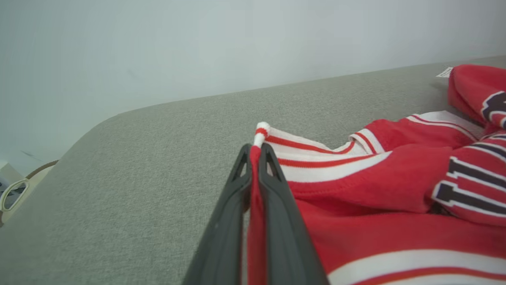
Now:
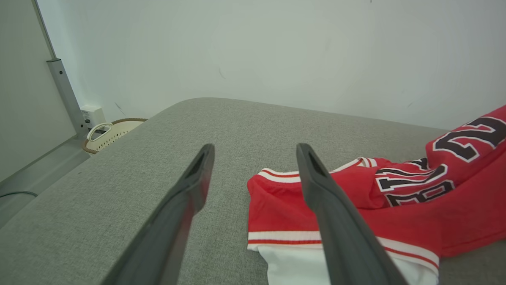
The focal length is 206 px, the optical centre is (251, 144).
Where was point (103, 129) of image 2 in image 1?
[22, 186]
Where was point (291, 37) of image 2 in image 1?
[203, 8]
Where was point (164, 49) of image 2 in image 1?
[50, 67]
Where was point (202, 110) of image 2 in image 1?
[115, 137]
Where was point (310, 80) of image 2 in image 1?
[242, 54]
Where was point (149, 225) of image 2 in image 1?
on the gripper
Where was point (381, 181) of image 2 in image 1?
moved
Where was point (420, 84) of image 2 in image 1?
[360, 26]
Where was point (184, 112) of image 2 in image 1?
[91, 148]
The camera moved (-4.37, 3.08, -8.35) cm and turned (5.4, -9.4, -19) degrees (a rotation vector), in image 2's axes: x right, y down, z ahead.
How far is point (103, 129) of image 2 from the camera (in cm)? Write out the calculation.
In image 1: (22, 186)
Lens distortion: too large to triangulate
Depth by eye ≈ 79.0 cm
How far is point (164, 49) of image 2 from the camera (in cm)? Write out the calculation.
In image 1: (50, 67)
Lens distortion: too large to triangulate
Depth by eye ≈ 62.7 cm
